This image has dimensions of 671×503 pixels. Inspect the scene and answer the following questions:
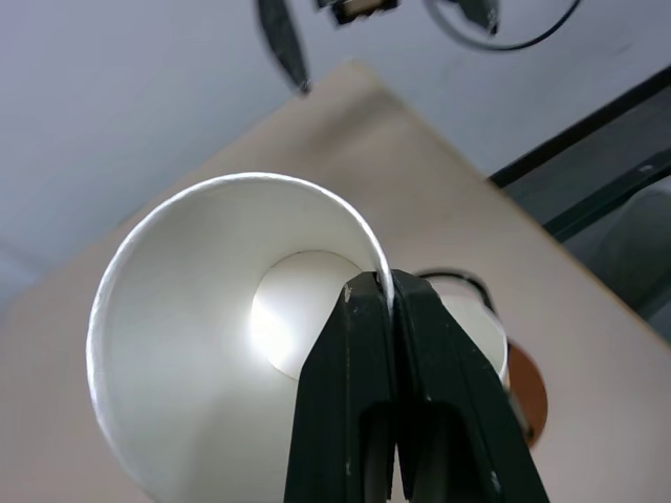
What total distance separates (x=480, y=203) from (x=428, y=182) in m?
0.065

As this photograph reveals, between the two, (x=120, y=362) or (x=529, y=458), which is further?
(x=120, y=362)

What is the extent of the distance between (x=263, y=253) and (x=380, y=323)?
0.274 feet

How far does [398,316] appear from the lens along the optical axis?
2.90 inches

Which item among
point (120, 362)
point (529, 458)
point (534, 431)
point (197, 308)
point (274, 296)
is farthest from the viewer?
point (534, 431)

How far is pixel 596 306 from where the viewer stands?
1.028 ft

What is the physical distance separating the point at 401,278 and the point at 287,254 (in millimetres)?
75

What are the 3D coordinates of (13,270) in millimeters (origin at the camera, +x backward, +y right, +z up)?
(-834, -660, -36)

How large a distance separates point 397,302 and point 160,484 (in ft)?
0.196

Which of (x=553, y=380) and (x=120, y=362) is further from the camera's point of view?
(x=553, y=380)

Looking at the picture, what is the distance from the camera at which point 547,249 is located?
35.3 cm

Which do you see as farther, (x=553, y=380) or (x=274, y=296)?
(x=553, y=380)

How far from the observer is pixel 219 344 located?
0.141 meters

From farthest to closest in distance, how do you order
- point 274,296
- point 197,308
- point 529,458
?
point 274,296
point 197,308
point 529,458

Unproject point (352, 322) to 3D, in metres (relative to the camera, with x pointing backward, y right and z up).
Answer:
(-0.071, 0.003, -0.012)

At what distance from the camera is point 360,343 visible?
6.6cm

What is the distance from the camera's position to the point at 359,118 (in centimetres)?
55.0

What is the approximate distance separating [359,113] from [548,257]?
1.042ft

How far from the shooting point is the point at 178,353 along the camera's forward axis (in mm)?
118

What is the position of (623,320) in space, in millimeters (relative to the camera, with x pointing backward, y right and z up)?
(-301, 212, -49)

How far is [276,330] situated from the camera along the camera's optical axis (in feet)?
0.512

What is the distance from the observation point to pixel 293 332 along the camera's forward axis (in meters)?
0.154
